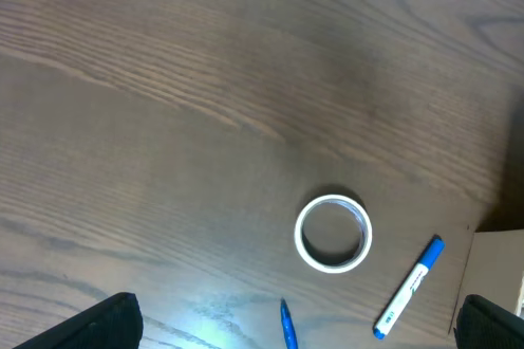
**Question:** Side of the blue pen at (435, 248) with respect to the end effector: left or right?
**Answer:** Right, that's it.

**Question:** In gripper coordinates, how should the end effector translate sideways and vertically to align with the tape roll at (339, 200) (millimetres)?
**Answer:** The alignment correction needed for the tape roll at (339, 200) in the tool frame is 52mm to the right and 121mm down.

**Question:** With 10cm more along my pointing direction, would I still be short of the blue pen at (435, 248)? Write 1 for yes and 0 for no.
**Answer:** 1

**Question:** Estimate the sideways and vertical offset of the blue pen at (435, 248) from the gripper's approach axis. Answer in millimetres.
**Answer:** The alignment correction needed for the blue pen at (435, 248) in the gripper frame is 171mm to the right and 175mm down.

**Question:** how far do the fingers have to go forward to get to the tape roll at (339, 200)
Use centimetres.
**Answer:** Something like 29.8cm.

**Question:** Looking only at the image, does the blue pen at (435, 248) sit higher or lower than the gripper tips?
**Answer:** In the image, the blue pen at (435, 248) appears higher than the gripper tips.

